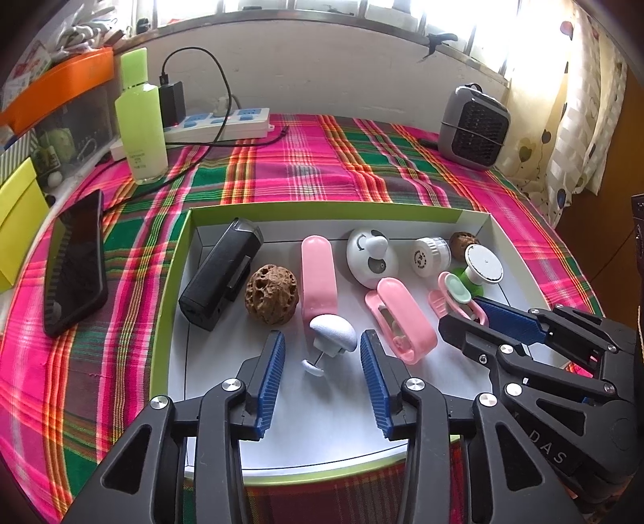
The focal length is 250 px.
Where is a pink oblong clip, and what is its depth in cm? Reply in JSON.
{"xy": [412, 337], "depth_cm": 11.6}
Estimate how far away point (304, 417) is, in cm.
10.7
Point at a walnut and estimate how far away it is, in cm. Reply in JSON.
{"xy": [271, 299], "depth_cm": 11.7}
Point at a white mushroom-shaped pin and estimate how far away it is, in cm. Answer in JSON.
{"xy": [336, 337], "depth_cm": 11.2}
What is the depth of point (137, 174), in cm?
19.9
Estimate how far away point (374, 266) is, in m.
0.147
